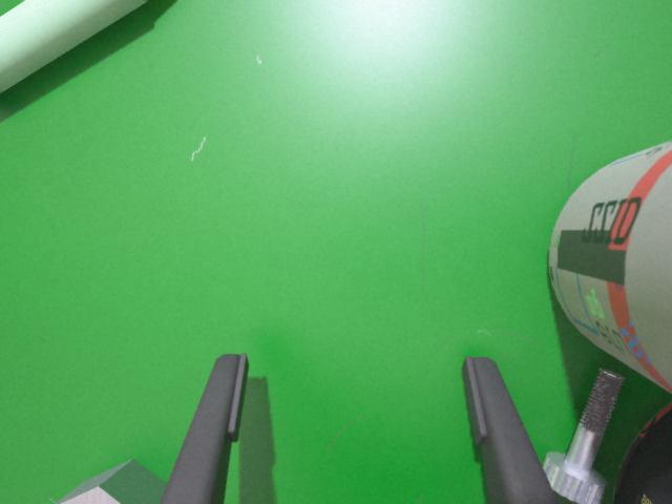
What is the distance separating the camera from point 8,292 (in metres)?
0.156

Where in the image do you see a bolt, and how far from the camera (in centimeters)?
(585, 445), 12.0 centimeters

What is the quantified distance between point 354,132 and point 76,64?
88 mm

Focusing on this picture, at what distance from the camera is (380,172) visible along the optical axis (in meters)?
0.135

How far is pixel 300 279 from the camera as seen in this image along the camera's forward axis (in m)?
0.140

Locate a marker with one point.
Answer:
[50,32]

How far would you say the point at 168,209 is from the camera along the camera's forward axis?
146 mm

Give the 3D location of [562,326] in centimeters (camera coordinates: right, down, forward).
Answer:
(5.9, 1.9, 12.9)

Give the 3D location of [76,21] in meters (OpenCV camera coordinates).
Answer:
(-0.071, -0.063, 0.135)

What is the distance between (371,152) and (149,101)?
68mm

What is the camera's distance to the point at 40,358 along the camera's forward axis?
155mm

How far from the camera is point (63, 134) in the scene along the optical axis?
0.494ft

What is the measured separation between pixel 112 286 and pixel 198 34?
0.079 meters

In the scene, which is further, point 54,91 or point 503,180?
point 54,91

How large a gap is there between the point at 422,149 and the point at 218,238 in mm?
63

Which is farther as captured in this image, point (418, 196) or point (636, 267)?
point (418, 196)

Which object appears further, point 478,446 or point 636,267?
point 478,446

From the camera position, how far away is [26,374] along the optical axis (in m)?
0.156

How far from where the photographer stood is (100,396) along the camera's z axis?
0.499 ft
